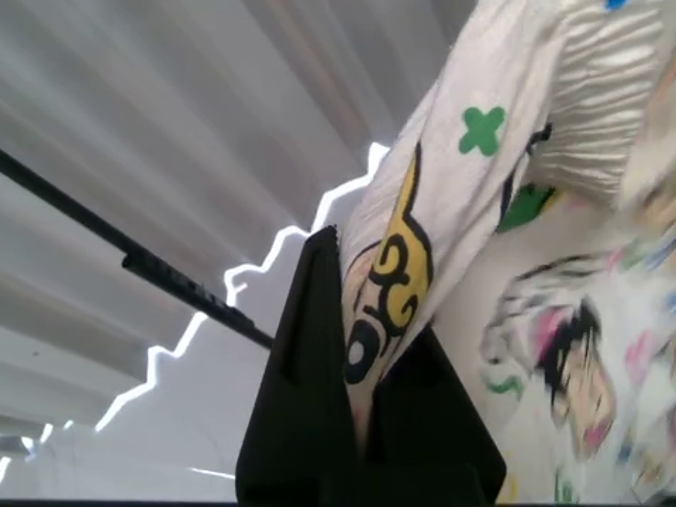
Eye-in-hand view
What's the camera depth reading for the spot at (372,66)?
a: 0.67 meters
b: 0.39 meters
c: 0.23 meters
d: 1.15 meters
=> d
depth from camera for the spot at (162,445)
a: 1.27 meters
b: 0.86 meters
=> a
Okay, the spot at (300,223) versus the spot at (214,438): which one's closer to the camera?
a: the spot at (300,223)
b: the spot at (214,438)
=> b
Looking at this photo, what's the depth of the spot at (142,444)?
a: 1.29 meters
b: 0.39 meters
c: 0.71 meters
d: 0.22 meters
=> a
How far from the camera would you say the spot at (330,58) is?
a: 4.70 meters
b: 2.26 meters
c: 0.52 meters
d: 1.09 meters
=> d
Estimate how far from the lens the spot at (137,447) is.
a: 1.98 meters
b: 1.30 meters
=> b
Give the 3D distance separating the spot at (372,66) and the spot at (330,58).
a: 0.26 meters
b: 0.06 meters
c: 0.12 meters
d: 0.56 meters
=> c
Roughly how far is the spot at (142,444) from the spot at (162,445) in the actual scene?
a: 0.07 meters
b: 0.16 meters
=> a
